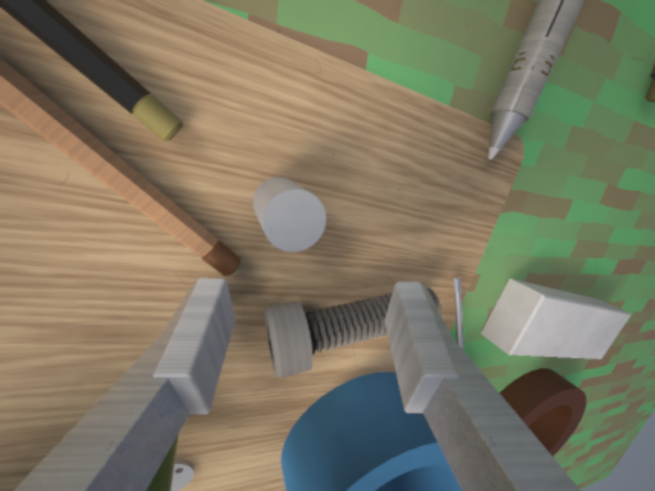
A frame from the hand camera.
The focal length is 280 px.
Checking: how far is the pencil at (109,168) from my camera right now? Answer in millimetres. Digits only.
88
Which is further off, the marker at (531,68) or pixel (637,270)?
pixel (637,270)
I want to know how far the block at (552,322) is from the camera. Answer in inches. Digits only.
7.3
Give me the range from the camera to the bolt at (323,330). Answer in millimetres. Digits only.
124
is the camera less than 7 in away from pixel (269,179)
Yes.
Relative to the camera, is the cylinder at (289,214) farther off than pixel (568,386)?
No.
